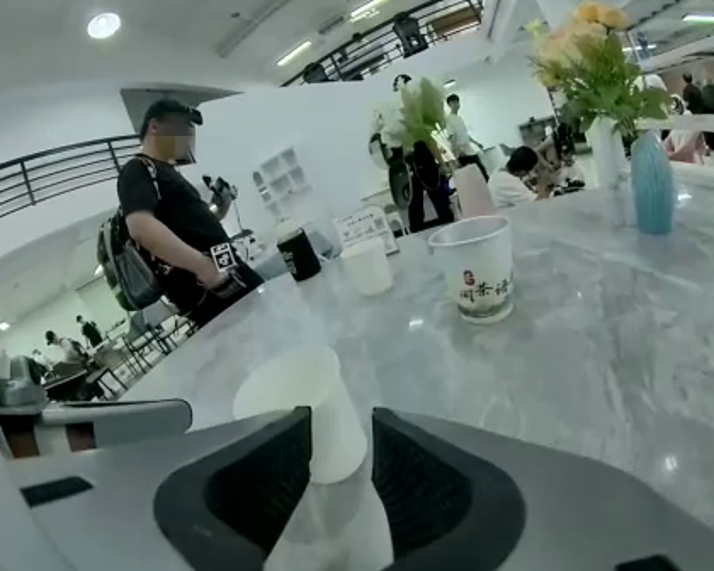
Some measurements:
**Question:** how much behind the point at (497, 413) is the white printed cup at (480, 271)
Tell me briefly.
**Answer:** It's 0.06 meters deeper.

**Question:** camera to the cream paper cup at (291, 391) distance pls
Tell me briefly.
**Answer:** It's roughly 0.14 meters from the lens.

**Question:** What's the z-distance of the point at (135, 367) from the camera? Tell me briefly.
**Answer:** I'd say 3.05 meters.

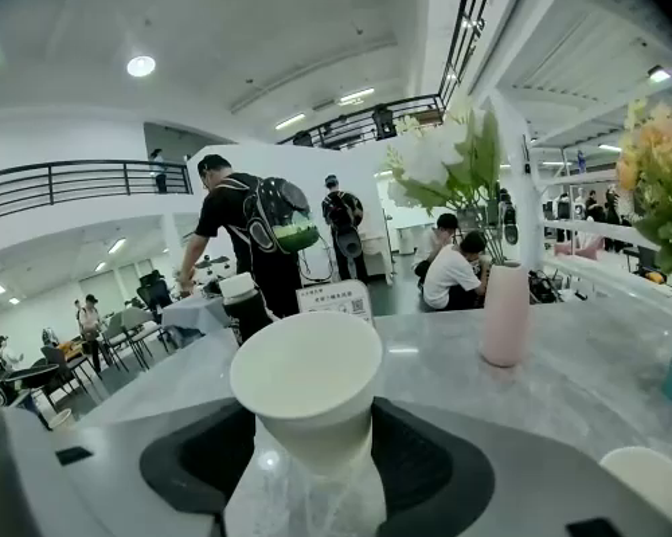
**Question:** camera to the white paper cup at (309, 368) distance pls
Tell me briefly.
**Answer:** It's roughly 0.07 meters from the lens.

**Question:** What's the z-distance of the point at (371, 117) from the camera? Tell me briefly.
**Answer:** I'd say 4.22 meters.

